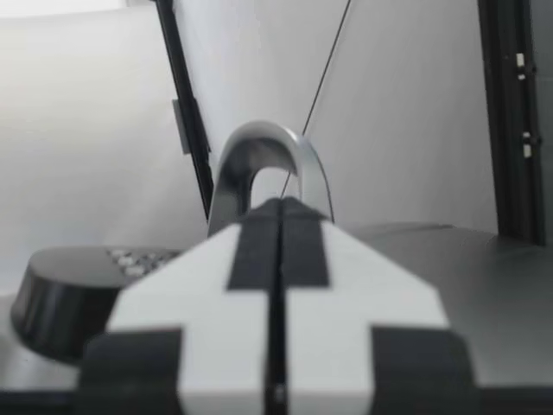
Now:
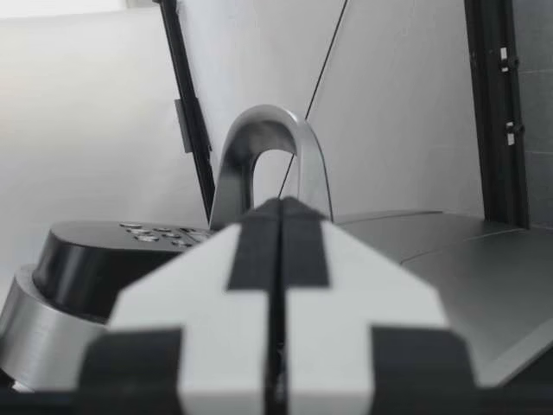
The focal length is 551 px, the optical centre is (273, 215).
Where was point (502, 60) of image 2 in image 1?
[519, 66]
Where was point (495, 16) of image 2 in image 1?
[511, 20]
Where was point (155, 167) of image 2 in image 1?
[152, 169]
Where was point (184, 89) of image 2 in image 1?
[182, 89]
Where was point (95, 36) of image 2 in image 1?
[90, 35]
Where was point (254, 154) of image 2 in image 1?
[251, 171]
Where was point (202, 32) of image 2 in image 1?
[200, 31]
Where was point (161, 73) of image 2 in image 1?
[158, 73]
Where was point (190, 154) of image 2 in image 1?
[189, 155]
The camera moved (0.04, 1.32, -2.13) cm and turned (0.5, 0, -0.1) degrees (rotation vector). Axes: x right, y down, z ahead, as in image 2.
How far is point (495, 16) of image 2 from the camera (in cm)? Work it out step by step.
In image 1: (511, 20)
Lens distortion: small
Without the rotation = (511, 20) rotated by (-0.5, 0, 0.1) degrees = (511, 26)
Parallax in x = 511 - 495 = 16 px
Pixels from centre = 511 - 273 = 238 px
Depth = (focal length × move right - pixels from centre × move ahead) / parallax = (551 × 0.04 - 238 × (-2.13)) / 16 = (22.04 - (-506.94)) / 16 = 528.98 / 16 = 33.1 cm
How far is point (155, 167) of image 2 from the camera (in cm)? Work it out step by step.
In image 1: (152, 169)
Lens distortion: small
Without the rotation = (152, 169) rotated by (-0.5, 0, 0.1) degrees = (152, 174)
Parallax in y = 174 - 167 = 7 px, too small to triangulate
Depth ≈ 91.3 cm
